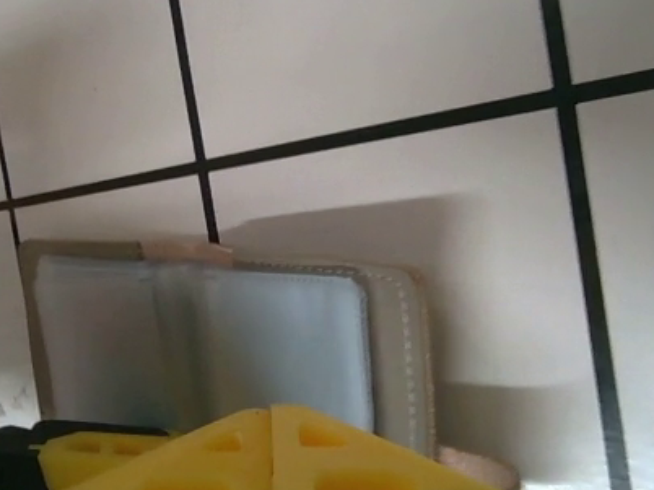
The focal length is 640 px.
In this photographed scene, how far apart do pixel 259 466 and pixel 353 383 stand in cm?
8.6

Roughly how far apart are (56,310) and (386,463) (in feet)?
0.572

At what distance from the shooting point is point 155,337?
19.3 centimetres

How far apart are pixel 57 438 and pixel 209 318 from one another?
0.053 m

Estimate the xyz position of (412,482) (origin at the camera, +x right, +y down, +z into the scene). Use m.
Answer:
(0.009, 0.025, 0.071)

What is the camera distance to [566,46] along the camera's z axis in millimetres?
133

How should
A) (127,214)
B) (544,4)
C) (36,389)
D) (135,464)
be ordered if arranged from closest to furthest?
(135,464) < (544,4) < (127,214) < (36,389)

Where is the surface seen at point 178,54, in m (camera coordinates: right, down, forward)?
(-0.044, -0.056, 0.183)

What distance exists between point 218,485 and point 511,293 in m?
0.095

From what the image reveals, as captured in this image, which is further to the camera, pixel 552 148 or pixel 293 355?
pixel 293 355

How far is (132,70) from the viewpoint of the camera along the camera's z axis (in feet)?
0.633

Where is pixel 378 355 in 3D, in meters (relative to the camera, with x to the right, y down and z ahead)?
(0.012, 0.026, 0.155)

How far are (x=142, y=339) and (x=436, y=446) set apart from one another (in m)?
0.092

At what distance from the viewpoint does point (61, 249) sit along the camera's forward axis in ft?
0.738

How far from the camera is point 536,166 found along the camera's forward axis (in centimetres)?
14.1

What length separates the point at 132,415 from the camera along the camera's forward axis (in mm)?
204

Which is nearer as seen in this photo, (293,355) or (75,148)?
(293,355)

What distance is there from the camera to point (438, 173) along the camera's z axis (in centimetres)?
15.1

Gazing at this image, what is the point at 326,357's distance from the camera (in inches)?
6.34

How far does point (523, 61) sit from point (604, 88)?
0.055ft

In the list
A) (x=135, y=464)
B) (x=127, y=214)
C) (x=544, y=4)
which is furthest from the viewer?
(x=127, y=214)

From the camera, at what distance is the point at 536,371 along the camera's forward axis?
0.149 metres

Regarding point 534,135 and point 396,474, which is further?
point 534,135
